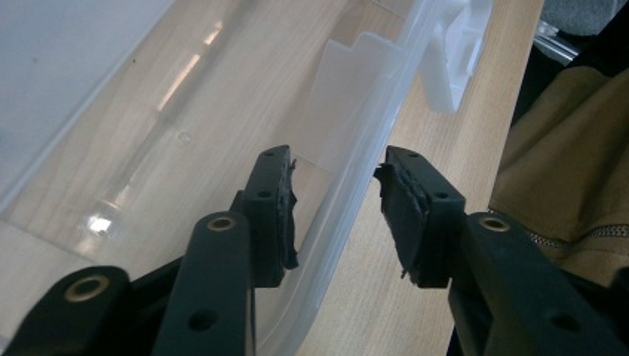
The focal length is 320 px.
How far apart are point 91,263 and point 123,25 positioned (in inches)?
5.06

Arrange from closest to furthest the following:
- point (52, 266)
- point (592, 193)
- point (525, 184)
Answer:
point (52, 266)
point (592, 193)
point (525, 184)

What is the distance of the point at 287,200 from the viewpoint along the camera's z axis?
3.42 inches

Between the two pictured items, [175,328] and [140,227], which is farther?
[140,227]

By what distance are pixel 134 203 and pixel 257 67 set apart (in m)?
0.099

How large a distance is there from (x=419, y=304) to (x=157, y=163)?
0.501ft

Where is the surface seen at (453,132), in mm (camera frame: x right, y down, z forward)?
(87, -28, 198)

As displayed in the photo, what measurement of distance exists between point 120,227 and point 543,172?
10.79 inches

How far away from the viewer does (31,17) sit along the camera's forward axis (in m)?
0.171

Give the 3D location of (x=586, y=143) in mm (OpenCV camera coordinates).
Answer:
(203, -25, 236)

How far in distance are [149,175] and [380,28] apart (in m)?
0.165

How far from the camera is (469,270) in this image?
0.230 ft

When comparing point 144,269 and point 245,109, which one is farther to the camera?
point 245,109

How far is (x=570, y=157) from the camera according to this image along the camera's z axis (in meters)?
0.233

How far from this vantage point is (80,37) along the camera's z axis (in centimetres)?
17.3

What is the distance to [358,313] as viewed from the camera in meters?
0.161

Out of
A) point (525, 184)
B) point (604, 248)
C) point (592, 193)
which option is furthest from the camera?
point (525, 184)

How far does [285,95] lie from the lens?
18.4 centimetres

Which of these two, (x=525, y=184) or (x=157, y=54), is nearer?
(x=157, y=54)

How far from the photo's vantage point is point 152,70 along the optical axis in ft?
0.573

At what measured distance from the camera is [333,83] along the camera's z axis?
0.336 feet

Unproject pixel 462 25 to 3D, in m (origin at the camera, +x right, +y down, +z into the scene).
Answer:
(0.069, -0.070, 0.147)

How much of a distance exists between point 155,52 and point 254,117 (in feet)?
0.218
